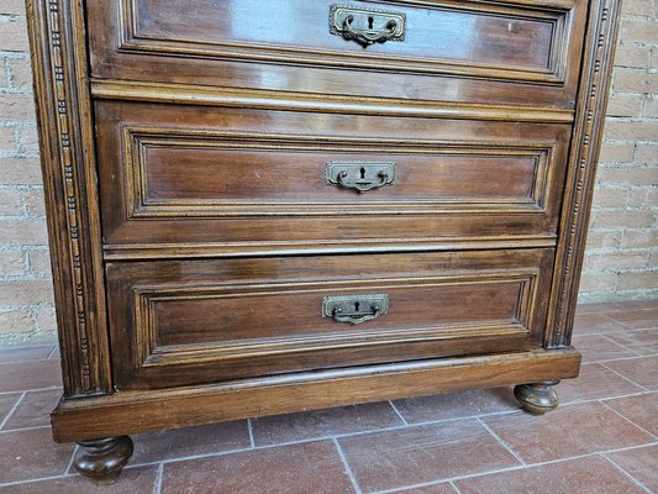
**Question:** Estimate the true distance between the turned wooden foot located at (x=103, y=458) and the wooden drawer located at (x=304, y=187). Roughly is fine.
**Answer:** It comes to 557 mm.

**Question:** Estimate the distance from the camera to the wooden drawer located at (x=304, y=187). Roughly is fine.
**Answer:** Approximately 1034 mm.

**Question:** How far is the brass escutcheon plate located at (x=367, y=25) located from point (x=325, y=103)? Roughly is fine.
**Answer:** Around 137 mm.

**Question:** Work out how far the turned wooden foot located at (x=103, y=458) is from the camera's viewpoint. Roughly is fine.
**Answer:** It's about 1053 mm away.

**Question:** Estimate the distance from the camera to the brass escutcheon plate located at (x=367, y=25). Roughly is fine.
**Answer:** The depth is 997 mm.

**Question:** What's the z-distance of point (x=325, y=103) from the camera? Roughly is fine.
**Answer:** 1005 mm from the camera.

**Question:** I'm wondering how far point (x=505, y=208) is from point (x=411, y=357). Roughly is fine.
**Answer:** 315 mm or so.

